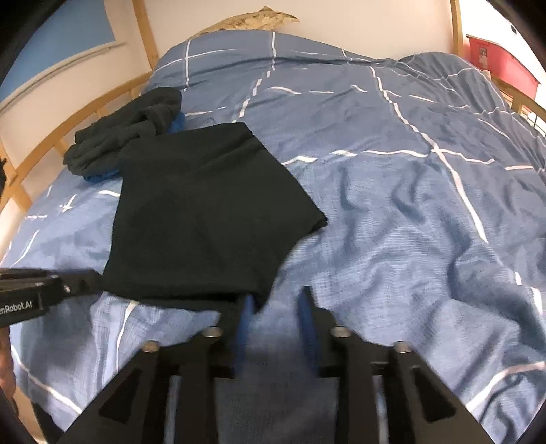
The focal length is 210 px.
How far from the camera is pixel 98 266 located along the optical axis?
16.3 cm

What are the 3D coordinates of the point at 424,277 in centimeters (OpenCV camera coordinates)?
(10.7, 3.1, 12.2)

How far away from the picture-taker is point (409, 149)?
22.7 centimetres

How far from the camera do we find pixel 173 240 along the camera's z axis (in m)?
0.141

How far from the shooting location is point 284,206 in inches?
6.51

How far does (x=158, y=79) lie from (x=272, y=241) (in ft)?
3.033

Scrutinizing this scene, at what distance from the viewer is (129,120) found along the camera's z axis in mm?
245

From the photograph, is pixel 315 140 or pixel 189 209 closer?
pixel 189 209

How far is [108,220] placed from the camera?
0.206 meters

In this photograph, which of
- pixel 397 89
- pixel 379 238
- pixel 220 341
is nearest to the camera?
pixel 220 341

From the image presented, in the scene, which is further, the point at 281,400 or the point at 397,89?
the point at 397,89

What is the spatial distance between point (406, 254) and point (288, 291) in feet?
0.294

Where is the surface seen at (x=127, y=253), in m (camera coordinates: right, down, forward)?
(-0.116, 0.015, 0.135)

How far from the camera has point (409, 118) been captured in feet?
0.967

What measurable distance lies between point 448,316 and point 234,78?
0.794 m

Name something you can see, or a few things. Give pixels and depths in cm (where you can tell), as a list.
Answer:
- blue garment (177, 123): 35.0 cm
- blue duvet (392, 205): 17.2 cm
- black pants (205, 212): 15.5 cm
- red box (498, 65)

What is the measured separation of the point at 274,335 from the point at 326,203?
126 millimetres

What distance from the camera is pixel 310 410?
0.077 m
